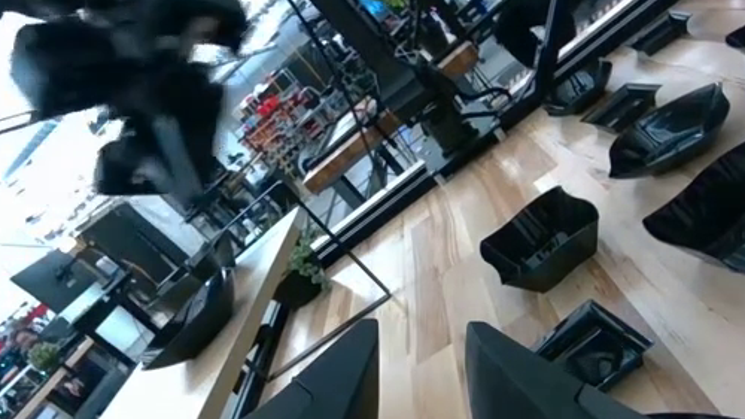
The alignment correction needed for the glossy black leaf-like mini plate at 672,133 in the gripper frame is 24 cm right and 2 cm up.
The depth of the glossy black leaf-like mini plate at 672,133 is 42 cm.
